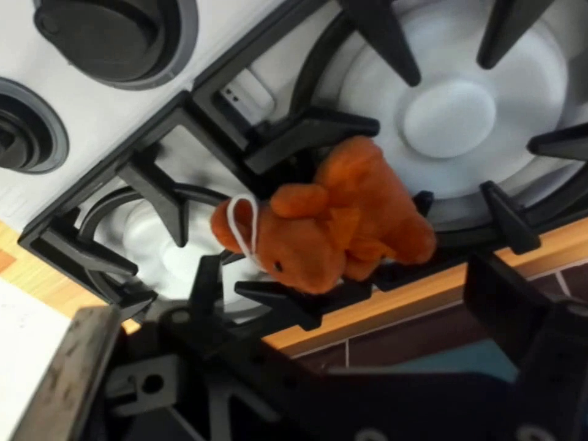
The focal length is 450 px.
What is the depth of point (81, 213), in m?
0.222
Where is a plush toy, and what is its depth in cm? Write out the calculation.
Location: (340, 222)
Edge pixels: (258, 265), (406, 190)
Span in pixels = sqrt((406 - 258)**2 + (265 - 190)**2) = 166 px
True span ~ 5.8 cm
Distance = focal length * true span / span in pixels = 450 * 5.8 / 166 = 15.7 cm
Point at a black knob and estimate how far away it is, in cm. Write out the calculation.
Location: (8, 132)
Edge pixels: (8, 96), (8, 168)
Span in pixels = 168 - 96 = 72 px
True span ~ 3.0 cm
Distance = focal length * true span / span in pixels = 450 * 3.0 / 72 = 18.8 cm
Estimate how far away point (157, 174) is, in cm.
18.9
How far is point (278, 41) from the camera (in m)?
0.151
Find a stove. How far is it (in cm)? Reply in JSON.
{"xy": [498, 90], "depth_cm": 15.3}
